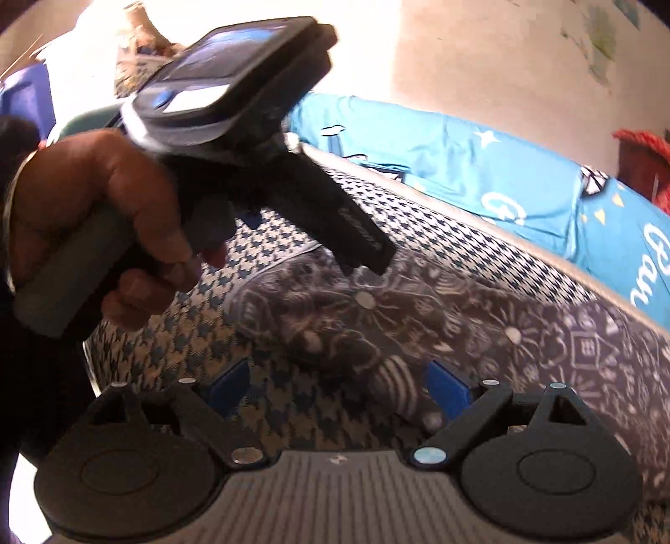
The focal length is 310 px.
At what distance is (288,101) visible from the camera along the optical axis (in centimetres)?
11.4

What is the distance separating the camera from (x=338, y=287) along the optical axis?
0.233 meters

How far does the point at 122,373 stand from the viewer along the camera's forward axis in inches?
7.29

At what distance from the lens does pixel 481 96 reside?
86.2 centimetres

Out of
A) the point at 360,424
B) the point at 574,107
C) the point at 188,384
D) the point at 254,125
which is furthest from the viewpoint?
the point at 574,107

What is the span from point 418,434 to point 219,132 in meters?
0.183

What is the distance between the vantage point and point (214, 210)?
0.499 ft

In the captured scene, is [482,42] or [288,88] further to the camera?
[482,42]

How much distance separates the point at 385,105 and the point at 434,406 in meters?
0.604

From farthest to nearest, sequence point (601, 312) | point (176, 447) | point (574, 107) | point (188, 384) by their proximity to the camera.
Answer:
point (574, 107)
point (601, 312)
point (188, 384)
point (176, 447)

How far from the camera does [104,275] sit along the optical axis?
0.349 ft

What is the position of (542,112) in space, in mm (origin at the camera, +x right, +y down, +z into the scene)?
(811, -702, 892)

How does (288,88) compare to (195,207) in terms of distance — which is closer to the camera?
(288,88)

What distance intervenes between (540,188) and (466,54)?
742 millimetres

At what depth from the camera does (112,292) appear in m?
0.112

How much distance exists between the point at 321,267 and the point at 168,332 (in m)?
0.134

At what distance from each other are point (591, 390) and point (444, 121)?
50.5cm

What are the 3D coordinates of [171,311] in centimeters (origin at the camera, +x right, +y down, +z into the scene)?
(-13.7, 1.9, 23.2)

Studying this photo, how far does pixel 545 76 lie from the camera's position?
0.798 meters

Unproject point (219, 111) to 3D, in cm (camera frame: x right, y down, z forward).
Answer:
(-4.3, -6.4, 9.4)

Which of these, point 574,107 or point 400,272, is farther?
point 574,107

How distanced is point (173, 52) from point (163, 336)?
89.0cm

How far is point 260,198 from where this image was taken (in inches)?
6.10
